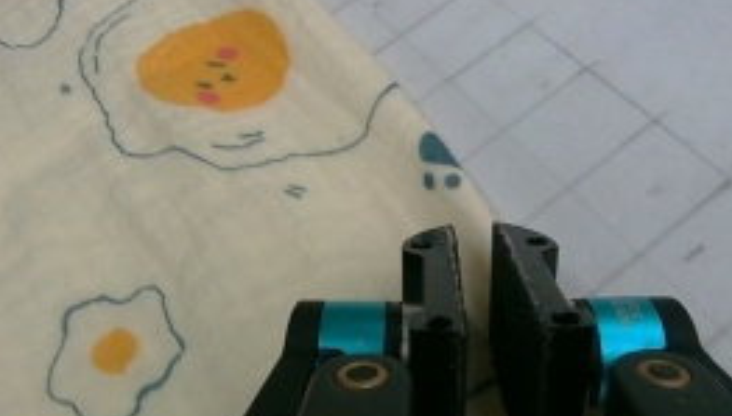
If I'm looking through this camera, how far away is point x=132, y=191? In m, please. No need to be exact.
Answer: Estimated at 0.15 meters.
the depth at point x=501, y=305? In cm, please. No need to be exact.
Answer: 9 centimeters, roughly.
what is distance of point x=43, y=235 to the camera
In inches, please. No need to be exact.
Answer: I'd estimate 6 inches.
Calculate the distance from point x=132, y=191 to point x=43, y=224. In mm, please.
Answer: That's roughly 23 millimeters.
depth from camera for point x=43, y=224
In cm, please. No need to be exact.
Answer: Point x=43, y=224 sits about 15 centimeters away.
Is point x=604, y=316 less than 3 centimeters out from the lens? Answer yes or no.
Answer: No.
